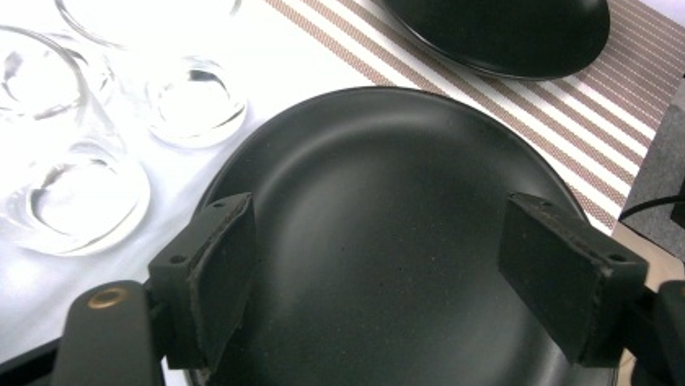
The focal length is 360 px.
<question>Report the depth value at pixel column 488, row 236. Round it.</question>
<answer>20 cm</answer>
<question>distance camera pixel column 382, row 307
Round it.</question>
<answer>18 cm</answer>
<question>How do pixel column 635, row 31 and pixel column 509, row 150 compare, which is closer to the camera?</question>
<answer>Pixel column 509, row 150</answer>
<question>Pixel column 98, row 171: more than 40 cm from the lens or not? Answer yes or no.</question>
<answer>No</answer>
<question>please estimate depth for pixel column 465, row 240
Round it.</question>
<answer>20 cm</answer>
